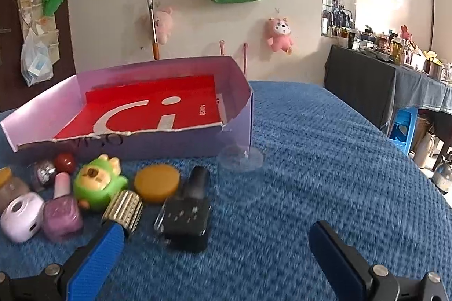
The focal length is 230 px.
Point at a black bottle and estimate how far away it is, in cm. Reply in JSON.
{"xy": [188, 222], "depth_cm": 13.9}
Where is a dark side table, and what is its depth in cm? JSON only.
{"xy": [398, 94], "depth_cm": 82.9}
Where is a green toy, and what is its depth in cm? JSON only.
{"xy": [97, 184], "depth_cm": 15.9}
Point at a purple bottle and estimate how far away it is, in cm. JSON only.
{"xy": [62, 218], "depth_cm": 13.8}
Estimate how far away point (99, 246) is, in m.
0.081
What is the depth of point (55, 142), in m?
0.199
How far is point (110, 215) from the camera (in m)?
0.137
